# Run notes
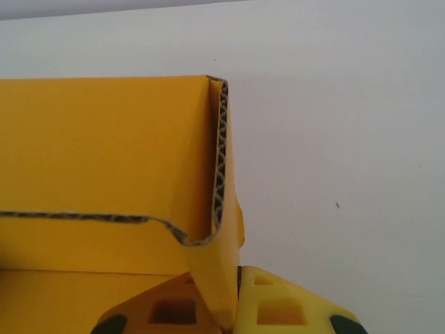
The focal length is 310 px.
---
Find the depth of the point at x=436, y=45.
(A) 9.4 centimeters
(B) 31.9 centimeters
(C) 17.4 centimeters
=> B
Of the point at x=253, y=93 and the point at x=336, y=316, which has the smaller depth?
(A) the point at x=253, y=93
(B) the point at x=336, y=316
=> B
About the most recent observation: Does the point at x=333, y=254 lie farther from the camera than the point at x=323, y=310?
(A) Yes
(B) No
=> A
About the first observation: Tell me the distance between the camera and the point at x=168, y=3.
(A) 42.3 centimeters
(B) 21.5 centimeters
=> A
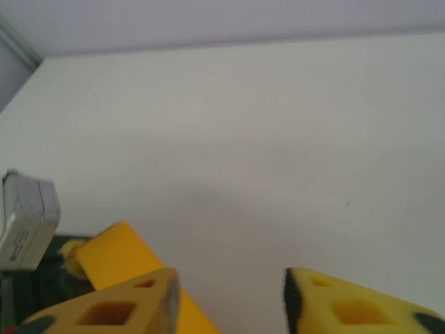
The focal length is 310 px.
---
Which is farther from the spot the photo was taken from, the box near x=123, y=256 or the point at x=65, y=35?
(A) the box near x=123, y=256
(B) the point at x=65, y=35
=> B
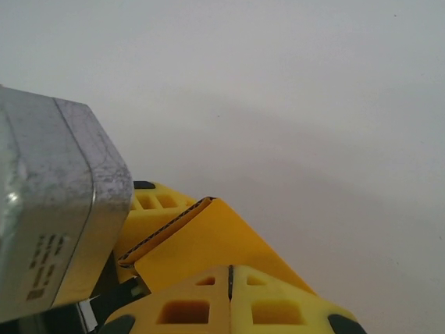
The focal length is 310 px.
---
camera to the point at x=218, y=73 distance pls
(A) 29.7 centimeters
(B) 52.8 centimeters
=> A
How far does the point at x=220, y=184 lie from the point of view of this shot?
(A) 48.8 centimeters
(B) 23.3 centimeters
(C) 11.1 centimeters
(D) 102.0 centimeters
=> B
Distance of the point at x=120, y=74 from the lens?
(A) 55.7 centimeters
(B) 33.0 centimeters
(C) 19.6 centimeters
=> B
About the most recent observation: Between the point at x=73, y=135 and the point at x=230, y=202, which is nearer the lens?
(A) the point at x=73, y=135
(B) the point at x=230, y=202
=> A
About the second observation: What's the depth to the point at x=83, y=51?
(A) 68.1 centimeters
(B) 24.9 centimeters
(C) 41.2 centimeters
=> A
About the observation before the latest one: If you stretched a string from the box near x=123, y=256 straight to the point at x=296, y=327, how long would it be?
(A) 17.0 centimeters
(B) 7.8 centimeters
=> A
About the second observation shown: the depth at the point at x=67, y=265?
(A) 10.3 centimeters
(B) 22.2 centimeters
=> B
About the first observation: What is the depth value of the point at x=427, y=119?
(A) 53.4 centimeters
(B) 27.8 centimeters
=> B
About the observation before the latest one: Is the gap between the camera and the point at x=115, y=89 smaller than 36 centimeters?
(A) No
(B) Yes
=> A
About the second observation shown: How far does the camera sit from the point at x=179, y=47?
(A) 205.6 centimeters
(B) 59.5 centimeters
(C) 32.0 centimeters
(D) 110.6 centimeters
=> B
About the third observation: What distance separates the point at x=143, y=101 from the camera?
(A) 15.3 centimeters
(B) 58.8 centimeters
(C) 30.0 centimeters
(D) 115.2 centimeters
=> C
